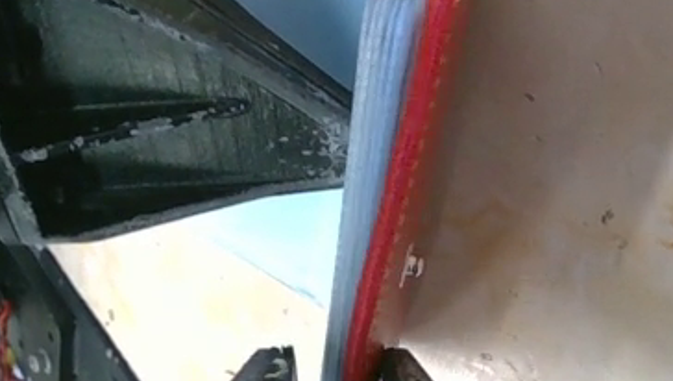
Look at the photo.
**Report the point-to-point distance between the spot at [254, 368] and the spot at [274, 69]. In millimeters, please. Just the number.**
69

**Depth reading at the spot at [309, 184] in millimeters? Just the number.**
186

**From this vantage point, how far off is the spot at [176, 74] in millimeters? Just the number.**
170

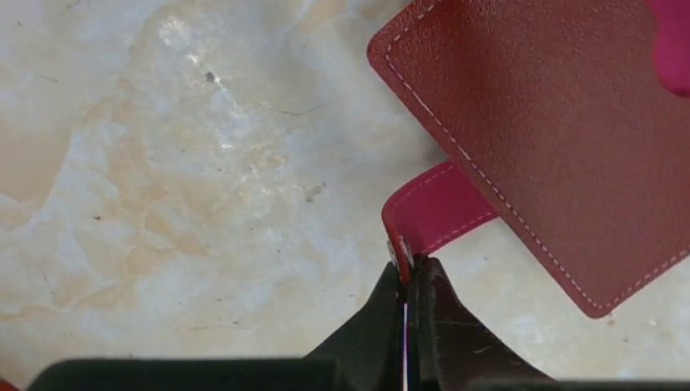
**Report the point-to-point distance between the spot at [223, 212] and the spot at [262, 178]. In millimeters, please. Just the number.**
19

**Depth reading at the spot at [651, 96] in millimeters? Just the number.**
122

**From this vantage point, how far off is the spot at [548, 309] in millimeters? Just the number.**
181

